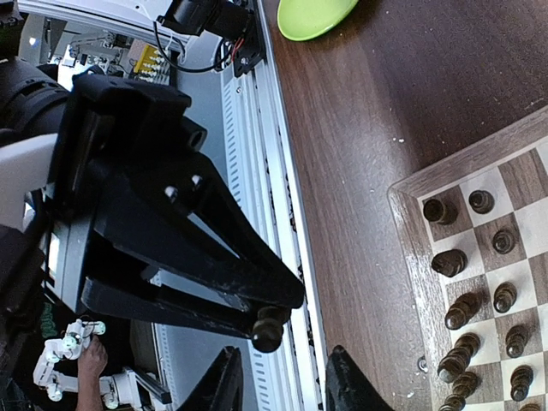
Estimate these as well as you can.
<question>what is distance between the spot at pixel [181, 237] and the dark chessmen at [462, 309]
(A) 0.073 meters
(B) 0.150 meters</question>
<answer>(B)</answer>
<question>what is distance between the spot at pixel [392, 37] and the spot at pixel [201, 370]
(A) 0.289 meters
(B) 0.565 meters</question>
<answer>(B)</answer>
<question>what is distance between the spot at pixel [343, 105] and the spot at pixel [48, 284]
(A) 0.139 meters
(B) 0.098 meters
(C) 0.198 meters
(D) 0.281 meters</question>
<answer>(D)</answer>
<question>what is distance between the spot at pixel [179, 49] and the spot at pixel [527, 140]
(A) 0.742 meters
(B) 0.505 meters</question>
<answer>(A)</answer>
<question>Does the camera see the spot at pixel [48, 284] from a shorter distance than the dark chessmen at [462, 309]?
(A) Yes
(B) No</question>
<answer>(A)</answer>
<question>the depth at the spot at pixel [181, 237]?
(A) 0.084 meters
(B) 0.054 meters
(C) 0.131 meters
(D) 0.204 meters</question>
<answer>(A)</answer>
